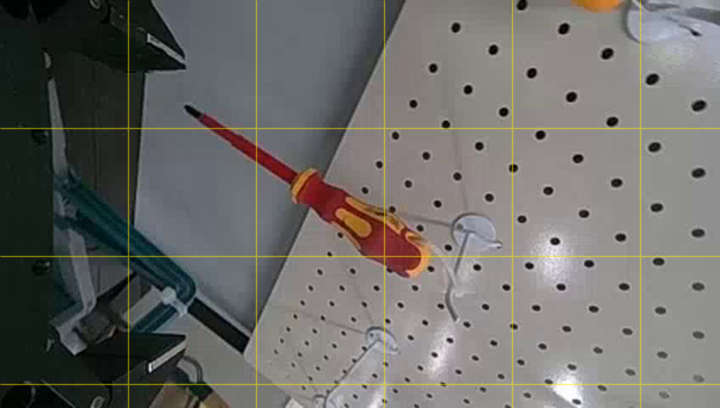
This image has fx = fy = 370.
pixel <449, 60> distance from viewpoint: 25.2 centimeters.
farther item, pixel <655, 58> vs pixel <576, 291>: Pixel <576, 291>.
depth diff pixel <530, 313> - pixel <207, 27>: -5.1 centimeters.
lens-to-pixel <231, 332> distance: 54.8 centimeters.
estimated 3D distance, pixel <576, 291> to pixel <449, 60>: 19.9 centimeters.
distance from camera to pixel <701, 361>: 26.5 centimeters.
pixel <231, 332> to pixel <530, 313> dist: 42.4 centimeters.
